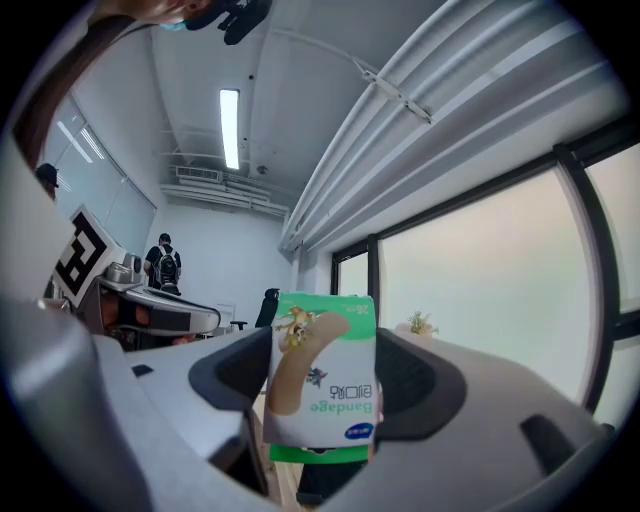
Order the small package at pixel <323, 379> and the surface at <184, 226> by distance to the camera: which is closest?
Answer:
The small package at pixel <323, 379>.
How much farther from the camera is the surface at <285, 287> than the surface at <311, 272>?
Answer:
Approximately 0.53 m.
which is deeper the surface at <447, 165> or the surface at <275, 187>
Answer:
The surface at <275, 187>.
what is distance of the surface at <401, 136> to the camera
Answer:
Approximately 0.67 m.
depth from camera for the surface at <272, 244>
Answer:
Approximately 3.16 m.
